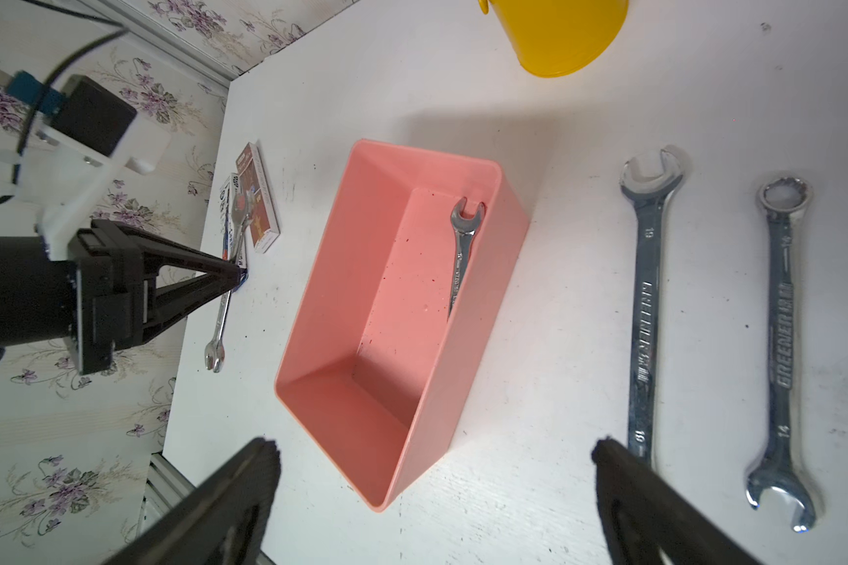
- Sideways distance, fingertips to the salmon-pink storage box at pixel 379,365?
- left by 0.048 m
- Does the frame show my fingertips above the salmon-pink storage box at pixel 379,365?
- no
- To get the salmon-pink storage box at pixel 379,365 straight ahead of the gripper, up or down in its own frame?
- down
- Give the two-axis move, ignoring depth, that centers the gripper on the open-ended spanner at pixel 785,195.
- right by 0.212 m / up by 0.037 m
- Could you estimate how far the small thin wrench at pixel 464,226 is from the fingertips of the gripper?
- approximately 0.235 m
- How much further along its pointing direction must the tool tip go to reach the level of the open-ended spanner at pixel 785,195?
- approximately 0.132 m
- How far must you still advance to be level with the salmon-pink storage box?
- approximately 0.204 m
